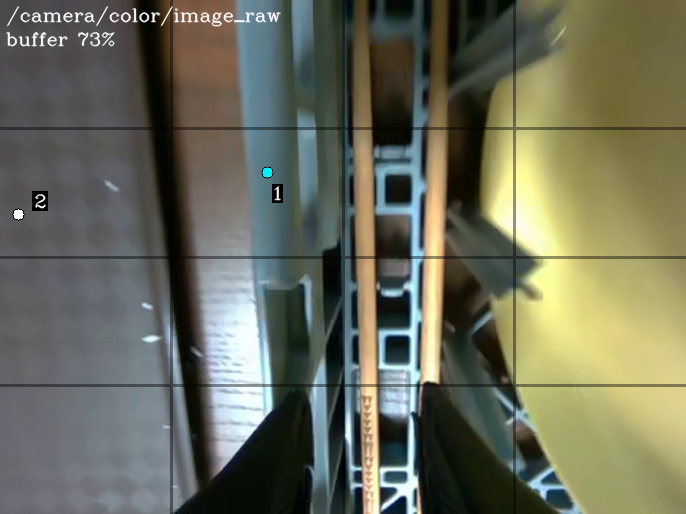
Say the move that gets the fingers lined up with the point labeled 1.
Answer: Go 0.018 metres left and 0.047 metres up.
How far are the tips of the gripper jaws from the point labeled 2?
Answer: That's about 0.187 metres.
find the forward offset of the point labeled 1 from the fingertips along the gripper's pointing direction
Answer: It's 0.021 metres.
